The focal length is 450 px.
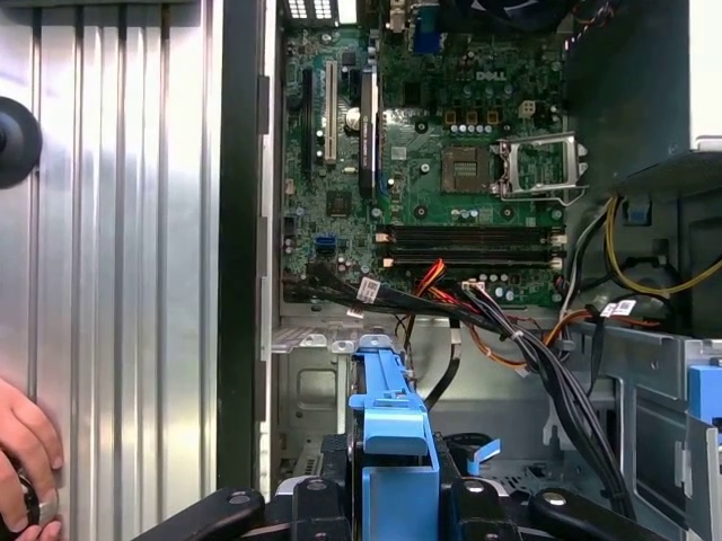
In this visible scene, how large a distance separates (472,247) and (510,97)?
0.138m

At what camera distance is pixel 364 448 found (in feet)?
0.403

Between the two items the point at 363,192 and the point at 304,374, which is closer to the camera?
the point at 363,192

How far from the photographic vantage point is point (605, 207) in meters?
0.378

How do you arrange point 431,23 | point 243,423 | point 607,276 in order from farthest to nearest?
1. point 607,276
2. point 431,23
3. point 243,423

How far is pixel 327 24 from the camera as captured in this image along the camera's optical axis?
0.391 m

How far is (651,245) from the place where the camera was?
0.397 m

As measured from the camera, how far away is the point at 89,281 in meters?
0.404

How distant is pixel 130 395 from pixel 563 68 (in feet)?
1.595

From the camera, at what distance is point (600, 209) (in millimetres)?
394

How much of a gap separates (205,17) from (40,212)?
23.6 cm

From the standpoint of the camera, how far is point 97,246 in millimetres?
405

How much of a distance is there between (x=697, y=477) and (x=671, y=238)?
241 millimetres

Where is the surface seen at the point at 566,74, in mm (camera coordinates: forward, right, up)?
(393, 184, 178)

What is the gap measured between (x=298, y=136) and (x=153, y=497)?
349 mm

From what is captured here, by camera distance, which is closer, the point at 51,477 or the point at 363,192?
the point at 363,192

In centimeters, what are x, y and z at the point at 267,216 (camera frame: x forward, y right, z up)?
(23.8, -4.8, 3.1)

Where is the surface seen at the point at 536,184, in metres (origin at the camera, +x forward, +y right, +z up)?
(0.384, 0.153, 0.078)

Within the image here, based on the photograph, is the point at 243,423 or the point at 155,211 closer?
the point at 243,423

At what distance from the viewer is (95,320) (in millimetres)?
404

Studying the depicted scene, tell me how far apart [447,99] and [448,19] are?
0.220 feet

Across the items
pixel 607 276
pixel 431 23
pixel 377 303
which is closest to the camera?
pixel 377 303

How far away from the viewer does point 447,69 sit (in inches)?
15.42
